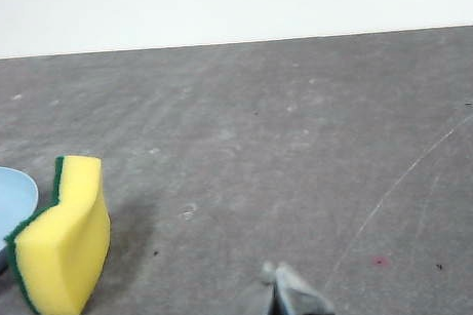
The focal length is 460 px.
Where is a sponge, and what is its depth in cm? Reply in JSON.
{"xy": [58, 246], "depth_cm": 26.2}
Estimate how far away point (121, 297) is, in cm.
30.7
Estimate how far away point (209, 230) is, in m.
0.357
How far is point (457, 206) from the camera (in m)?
0.346
